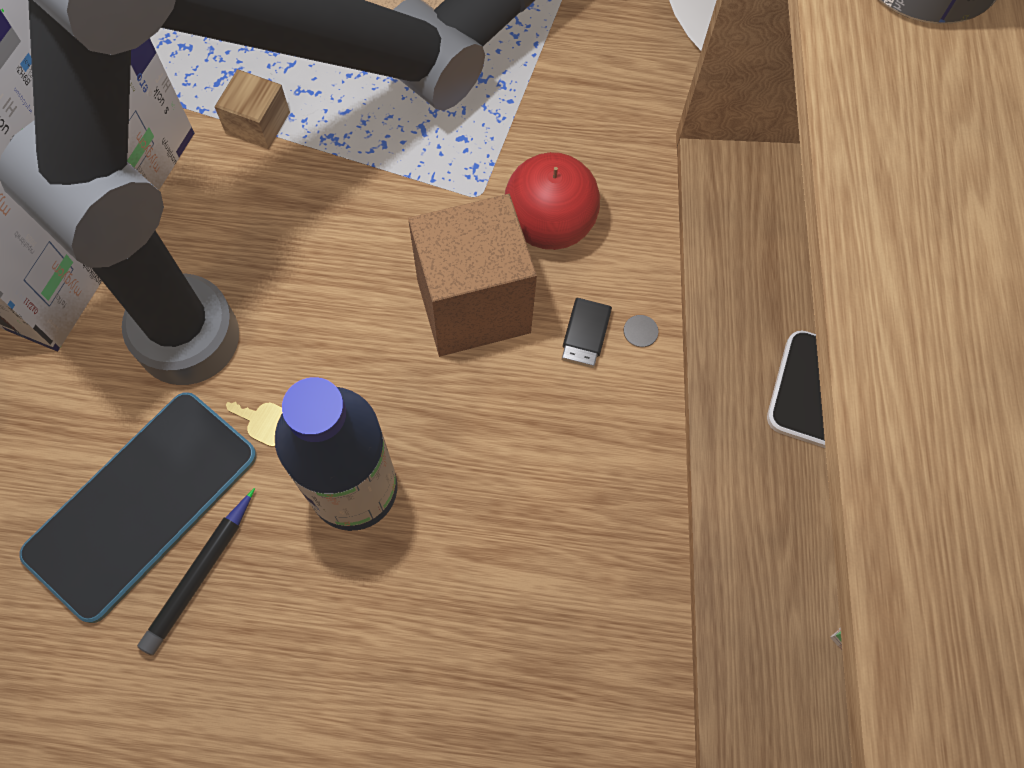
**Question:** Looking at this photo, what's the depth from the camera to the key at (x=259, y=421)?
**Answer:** Roughly 25.4 inches.

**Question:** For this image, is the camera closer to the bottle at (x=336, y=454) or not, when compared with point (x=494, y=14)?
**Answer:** Yes.

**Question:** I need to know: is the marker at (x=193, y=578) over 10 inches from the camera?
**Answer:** Yes.

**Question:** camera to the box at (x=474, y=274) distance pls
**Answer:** Roughly 23.3 inches.

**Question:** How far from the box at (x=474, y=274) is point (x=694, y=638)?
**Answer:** Roughly 10.2 inches.

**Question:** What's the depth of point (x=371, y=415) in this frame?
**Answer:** Roughly 20.8 inches.

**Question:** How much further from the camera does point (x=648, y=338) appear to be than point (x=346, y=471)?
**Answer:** Roughly 6.2 inches.

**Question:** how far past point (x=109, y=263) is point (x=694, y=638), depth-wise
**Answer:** Roughly 3.9 inches.

